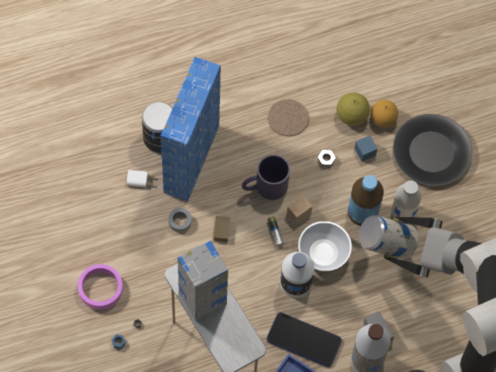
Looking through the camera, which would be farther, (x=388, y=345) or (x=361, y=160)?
(x=361, y=160)

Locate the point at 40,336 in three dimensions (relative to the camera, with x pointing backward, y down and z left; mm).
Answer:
(-3429, 314, 433)

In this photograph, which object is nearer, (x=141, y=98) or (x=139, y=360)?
(x=139, y=360)

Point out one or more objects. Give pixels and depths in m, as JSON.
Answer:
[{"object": "plate", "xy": [432, 149], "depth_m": 3.627}, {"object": "can", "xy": [388, 237], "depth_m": 3.397}]

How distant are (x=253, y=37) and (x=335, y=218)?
0.478 m

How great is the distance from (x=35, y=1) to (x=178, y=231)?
0.660m

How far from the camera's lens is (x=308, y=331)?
11.289 ft

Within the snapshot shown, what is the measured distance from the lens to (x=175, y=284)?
3.216 m

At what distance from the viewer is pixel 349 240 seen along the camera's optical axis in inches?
137.51

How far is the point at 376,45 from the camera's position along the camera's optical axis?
3.736 metres

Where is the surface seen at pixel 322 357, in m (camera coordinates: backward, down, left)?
(-3.418, 0.357, -0.156)

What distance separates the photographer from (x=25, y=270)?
137.33 inches

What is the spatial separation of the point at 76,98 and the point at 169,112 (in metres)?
0.253

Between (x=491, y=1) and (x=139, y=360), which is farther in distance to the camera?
(x=491, y=1)

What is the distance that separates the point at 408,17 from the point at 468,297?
69.1cm

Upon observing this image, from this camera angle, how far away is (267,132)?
3.637 meters

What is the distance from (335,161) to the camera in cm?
361.3

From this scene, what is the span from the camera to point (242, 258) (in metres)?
3.513
